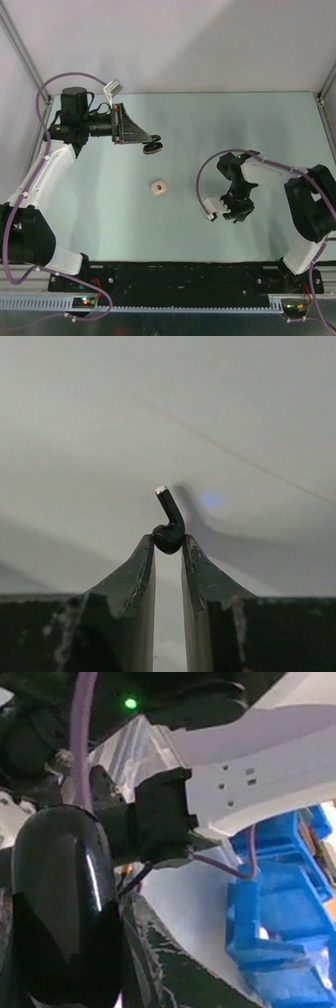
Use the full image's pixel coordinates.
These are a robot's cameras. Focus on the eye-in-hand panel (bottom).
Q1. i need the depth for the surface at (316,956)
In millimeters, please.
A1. roughly 970 millimeters

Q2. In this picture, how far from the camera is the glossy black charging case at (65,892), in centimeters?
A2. roughly 14.0 centimeters

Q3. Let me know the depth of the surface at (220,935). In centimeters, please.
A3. roughly 99.0 centimeters

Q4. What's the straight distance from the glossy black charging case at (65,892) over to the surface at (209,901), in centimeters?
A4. roughly 85.3 centimeters

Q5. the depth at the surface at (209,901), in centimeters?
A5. roughly 98.5 centimeters

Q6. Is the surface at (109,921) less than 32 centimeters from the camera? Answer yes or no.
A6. yes

